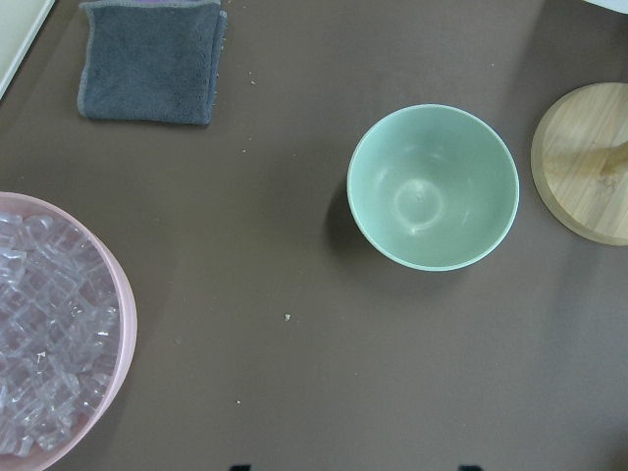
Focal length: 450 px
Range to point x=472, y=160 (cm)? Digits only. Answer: 37.9
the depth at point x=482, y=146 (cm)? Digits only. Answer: 36.9
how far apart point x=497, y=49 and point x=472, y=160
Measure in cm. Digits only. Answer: 13.3
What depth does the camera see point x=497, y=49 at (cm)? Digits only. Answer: 43.2
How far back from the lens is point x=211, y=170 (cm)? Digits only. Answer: 41.8
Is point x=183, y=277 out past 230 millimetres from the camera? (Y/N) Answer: Y.
